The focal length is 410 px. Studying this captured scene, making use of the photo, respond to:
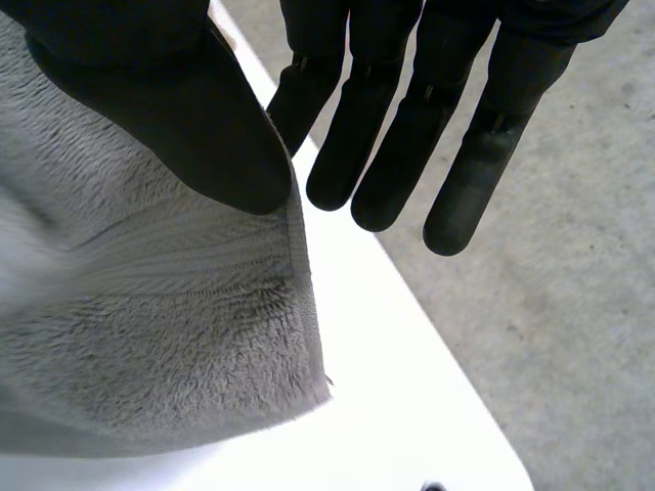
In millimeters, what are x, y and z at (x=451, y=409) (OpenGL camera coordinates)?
(179, -234, -560)

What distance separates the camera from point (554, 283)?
1.924 ft

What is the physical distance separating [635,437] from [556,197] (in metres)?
0.358

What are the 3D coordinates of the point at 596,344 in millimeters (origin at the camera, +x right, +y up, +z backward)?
(390, -146, -572)

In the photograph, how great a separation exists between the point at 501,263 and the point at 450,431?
0.843ft

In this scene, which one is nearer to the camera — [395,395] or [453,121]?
[395,395]

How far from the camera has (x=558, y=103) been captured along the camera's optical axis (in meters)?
0.551

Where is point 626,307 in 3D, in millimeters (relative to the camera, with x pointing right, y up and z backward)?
(416, -90, -549)

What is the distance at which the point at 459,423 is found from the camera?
553mm

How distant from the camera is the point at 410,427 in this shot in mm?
461

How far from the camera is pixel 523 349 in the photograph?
2.033ft

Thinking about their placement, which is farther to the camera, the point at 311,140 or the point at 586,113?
the point at 311,140

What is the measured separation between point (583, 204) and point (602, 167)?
2.08 inches

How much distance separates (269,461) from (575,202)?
51.9cm

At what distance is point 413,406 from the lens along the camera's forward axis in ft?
1.605

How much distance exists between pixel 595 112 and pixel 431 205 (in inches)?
9.87

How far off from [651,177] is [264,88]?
592mm

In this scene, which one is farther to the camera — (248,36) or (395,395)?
(248,36)

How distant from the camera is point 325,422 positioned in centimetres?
36.3

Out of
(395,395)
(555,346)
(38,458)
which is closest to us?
(38,458)

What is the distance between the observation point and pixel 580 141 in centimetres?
54.5

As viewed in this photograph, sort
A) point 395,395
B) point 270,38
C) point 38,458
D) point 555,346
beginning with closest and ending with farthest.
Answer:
1. point 38,458
2. point 395,395
3. point 555,346
4. point 270,38

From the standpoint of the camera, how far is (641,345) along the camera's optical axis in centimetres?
54.7
